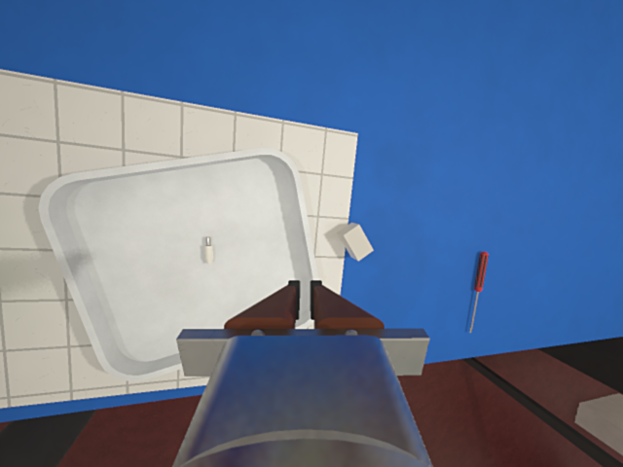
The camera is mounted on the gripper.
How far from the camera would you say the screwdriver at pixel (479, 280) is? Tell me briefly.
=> Around 42.4 cm.
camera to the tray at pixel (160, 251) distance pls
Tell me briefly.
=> About 28.9 cm from the camera.
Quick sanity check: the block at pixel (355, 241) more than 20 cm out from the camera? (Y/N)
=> Y
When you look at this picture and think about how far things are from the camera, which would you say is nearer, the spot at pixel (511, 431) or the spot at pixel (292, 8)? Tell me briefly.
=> The spot at pixel (292, 8) is nearer the lens.
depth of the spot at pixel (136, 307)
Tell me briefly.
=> I'd say 29.2 cm.
